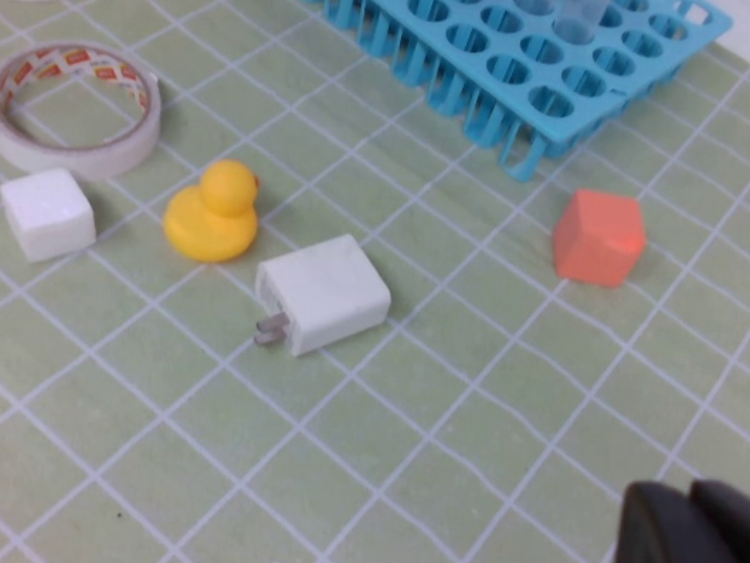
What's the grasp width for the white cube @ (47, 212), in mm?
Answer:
38 mm
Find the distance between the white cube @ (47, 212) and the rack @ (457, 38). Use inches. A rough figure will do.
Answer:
11 in
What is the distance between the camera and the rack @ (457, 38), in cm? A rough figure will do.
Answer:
53 cm
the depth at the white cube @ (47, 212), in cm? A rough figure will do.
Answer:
42 cm
